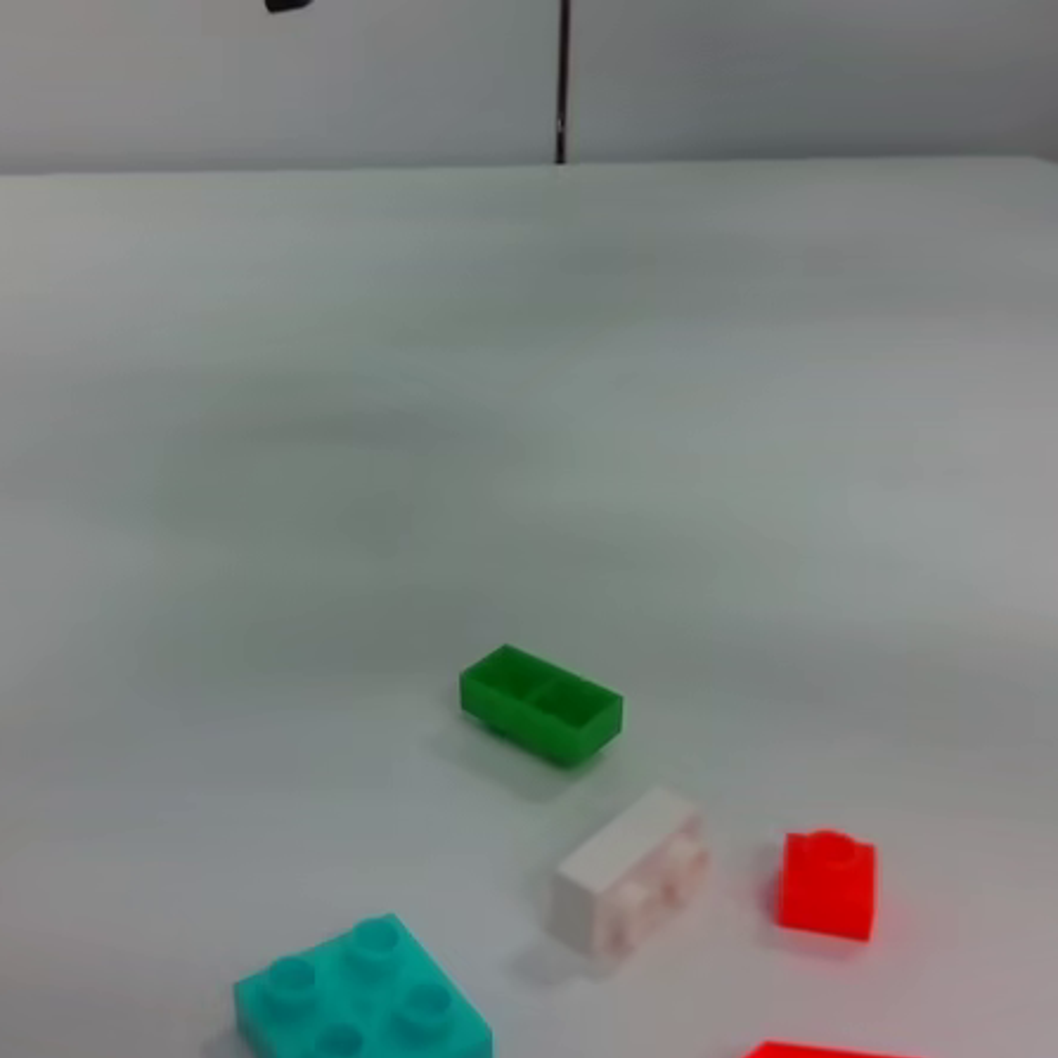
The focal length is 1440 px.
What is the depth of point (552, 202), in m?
0.62
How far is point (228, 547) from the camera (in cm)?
38.2
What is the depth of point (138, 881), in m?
0.27
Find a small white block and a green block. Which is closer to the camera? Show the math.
Small white block: at (640, 869), depth ~ 25.2 cm
Green block: at (529, 699), depth ~ 29.8 cm
Depths: 25.2 < 29.8
Answer: small white block
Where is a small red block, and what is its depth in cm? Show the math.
Location: (829, 888)
Endpoints: (823, 931), (835, 834)
Apparent size = sqrt((835 - 823)**2 + (931 - 834)**2) = 98 px
Physical size ~ 1.7 cm
Depth = focal length * physical size / apparent size = 1440 * 1.7 / 98 = 25.0 cm
